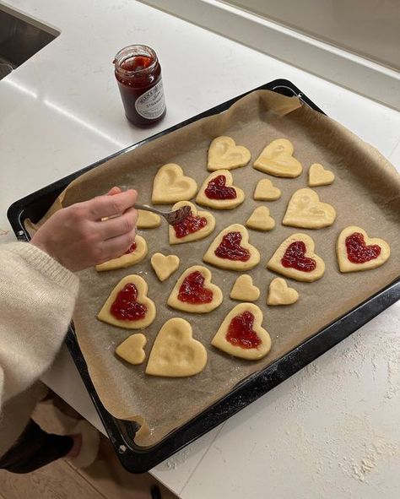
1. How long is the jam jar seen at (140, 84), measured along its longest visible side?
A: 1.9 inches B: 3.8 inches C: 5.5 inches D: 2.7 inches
B
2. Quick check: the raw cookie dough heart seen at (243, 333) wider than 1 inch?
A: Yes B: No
A
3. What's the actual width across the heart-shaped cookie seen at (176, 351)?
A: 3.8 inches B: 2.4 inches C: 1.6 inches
B
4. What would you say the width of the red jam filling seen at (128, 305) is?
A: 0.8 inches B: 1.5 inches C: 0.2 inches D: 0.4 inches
B
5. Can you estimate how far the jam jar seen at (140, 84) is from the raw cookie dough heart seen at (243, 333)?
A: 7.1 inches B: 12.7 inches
B
